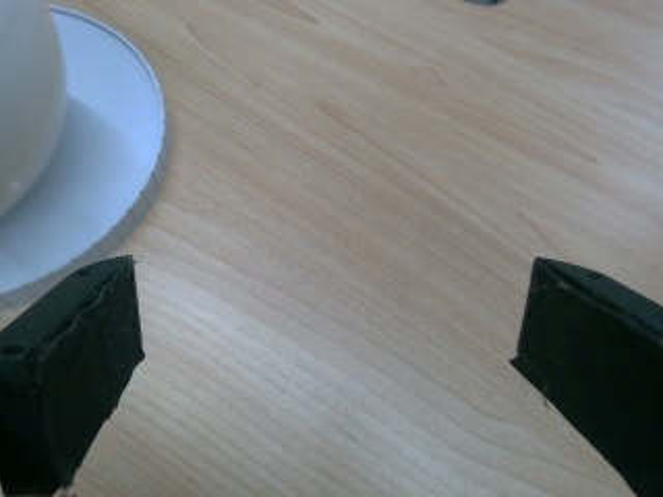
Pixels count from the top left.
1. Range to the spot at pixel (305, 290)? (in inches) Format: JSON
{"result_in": 7.7}
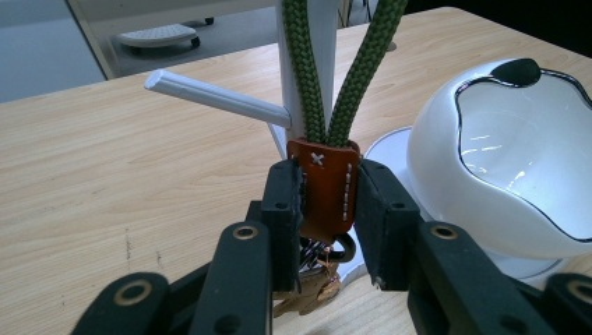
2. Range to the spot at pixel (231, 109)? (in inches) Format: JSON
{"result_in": 3.9}
